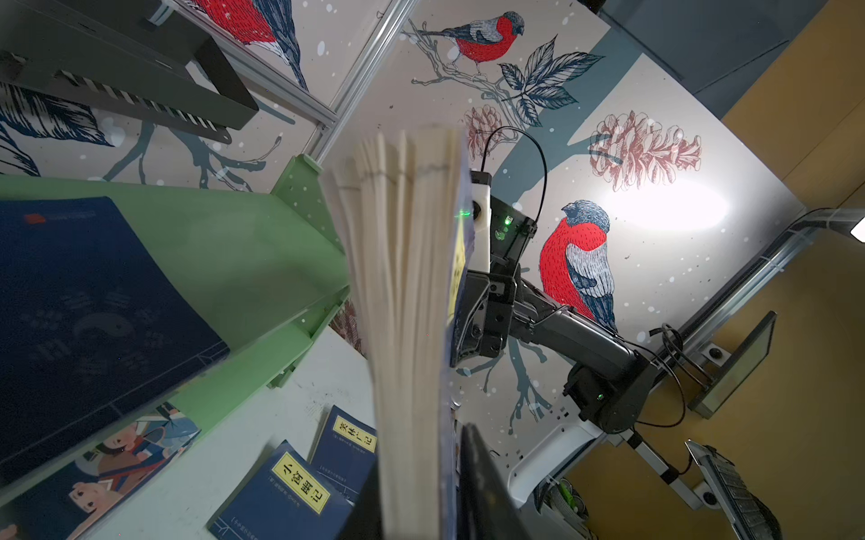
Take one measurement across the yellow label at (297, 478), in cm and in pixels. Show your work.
Actual size ≈ 9.2 cm
Edge pixels: (278, 460), (325, 504)
Apparent size = √((325 − 278)² + (504 − 460)²) = 64 px
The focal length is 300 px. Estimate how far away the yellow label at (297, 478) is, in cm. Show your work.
Distance from the camera = focal length × actual size ÷ apparent size = 300 × 9.2 ÷ 64 = 43.1 cm
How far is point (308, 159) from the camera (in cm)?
48.6
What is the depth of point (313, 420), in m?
0.568
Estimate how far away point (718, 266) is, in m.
0.715
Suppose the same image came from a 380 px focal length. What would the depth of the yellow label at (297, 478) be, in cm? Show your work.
Distance from the camera = focal length × actual size ÷ apparent size = 380 × 9.2 ÷ 64 = 54.6 cm
